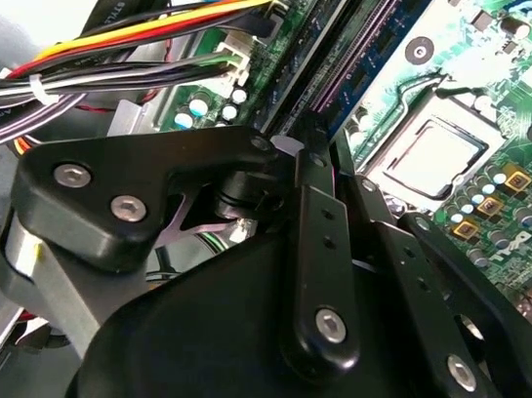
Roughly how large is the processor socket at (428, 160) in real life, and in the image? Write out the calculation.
Actual size ≈ 5.4 cm
Opposite edges: (400, 197), (470, 108)
Size in pixels = √((470 - 400)² + (197 - 108)²) = 113 px
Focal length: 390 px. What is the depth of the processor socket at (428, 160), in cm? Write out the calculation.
Distance from the camera = focal length · actual size / size in pixels = 390 · 5.4 / 113 = 18.6 cm
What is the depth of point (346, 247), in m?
0.086
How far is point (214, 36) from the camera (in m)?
0.154
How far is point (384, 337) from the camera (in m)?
0.076
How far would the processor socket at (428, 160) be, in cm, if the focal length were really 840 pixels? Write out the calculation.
Distance from the camera = focal length · actual size / size in pixels = 840 · 5.4 / 113 = 40.1 cm
